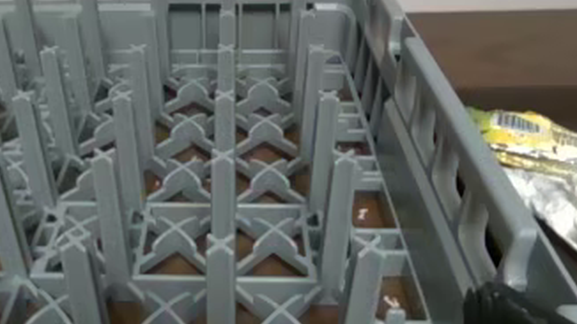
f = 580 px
Depth to the spot at pixel x=494, y=280, please.
a) 102.8 cm
b) 23.4 cm
c) 49.0 cm
d) 215.7 cm
b) 23.4 cm
The spot at pixel x=285, y=135 is how far from the camera?
a) 23.7 cm
b) 41.9 cm
b) 41.9 cm
What's the distance to the spot at pixel x=462, y=192 from the camera position?
a) 13.3 cm
b) 28.1 cm
b) 28.1 cm
Which is nearer to us in this shot, the spot at pixel x=75, y=78 or the spot at pixel x=556, y=308?
a) the spot at pixel x=556, y=308
b) the spot at pixel x=75, y=78
a) the spot at pixel x=556, y=308
Is the spot at pixel x=429, y=264 further back in the scene than the spot at pixel x=505, y=308?
a) No
b) Yes
b) Yes
